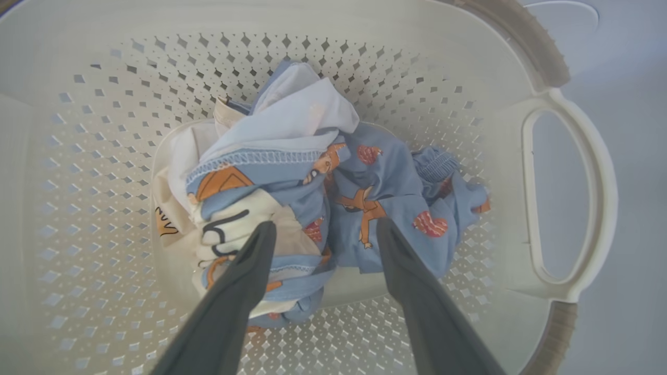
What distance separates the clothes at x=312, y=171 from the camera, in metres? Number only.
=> 0.134
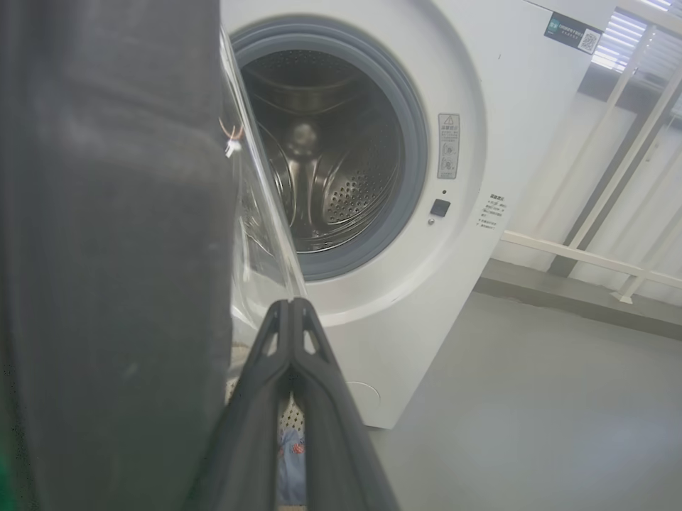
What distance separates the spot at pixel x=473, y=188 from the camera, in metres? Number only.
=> 0.470
